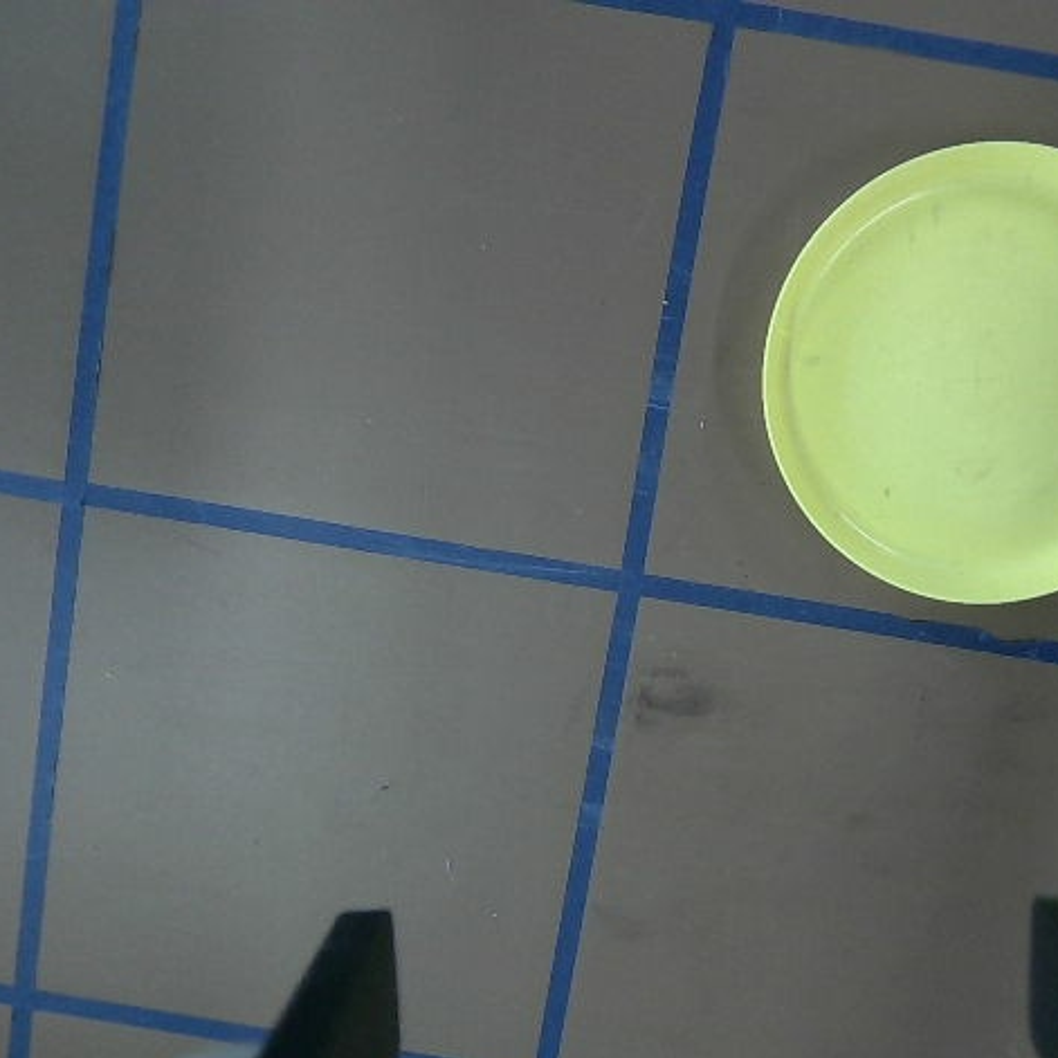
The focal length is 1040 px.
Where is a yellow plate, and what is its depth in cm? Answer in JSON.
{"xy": [993, 360], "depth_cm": 42.9}
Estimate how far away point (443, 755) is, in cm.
45.7
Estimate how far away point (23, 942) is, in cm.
47.1
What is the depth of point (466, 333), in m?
0.434
